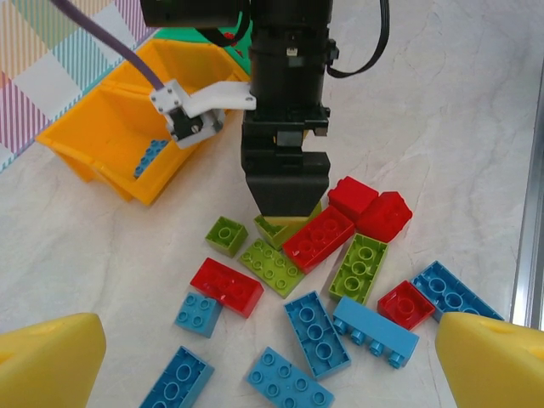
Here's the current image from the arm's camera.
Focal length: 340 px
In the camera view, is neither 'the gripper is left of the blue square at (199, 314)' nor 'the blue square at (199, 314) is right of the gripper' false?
No
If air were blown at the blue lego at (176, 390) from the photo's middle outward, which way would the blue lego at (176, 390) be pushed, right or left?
Left
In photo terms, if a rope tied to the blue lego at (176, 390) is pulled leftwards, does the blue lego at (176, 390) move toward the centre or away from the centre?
Away from the centre
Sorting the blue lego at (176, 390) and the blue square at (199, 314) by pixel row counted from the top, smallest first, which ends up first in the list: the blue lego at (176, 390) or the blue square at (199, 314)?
The blue square
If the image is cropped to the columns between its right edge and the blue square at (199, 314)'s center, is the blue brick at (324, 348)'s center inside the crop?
Yes
